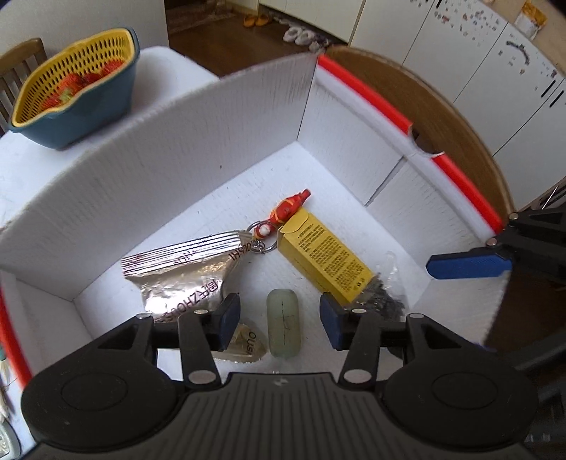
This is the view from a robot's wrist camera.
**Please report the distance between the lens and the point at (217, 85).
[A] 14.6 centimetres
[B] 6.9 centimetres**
A

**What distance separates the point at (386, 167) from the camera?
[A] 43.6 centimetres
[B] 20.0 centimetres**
B

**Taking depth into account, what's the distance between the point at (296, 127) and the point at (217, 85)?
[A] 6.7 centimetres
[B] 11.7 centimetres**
B

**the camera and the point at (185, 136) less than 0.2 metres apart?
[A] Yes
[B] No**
A

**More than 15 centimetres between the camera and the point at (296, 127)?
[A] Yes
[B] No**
A

